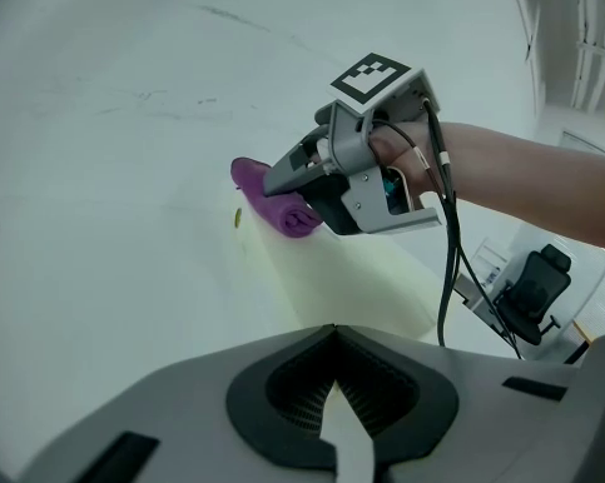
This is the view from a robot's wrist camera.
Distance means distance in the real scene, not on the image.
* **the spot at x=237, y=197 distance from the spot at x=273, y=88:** 0.187 m
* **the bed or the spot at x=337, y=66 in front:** No bed in this image
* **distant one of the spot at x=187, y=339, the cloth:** The cloth
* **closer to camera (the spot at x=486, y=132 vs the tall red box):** Not in the image
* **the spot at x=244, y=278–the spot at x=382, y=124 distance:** 0.215 m
